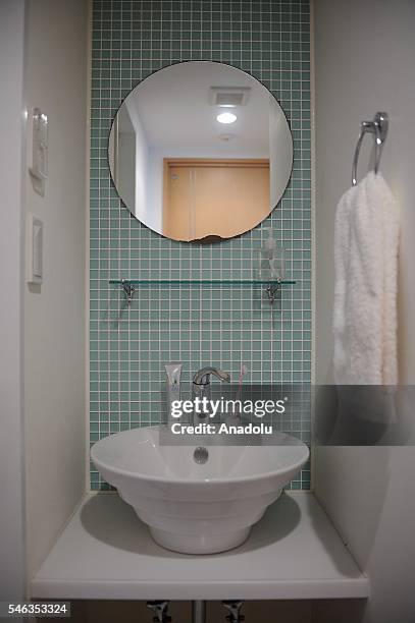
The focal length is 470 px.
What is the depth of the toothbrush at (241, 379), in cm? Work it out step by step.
Opposite edges: (245, 364), (237, 399)
Real span across the line of sight ~ 11.5 cm
Apparent span = sqrt((245 - 237)**2 + (399 - 364)**2) = 36 px
Depth = focal length * real span / apparent span = 470 * 11.5 / 36 = 150.1 cm
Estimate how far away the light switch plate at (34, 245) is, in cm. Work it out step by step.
Opposite edges: (35, 216), (35, 285)
Real span across the line of sight ~ 15.1 cm
Apparent span = 285 - 216 = 69 px
Depth = focal length * real span / apparent span = 470 * 15.1 / 69 = 102.9 cm
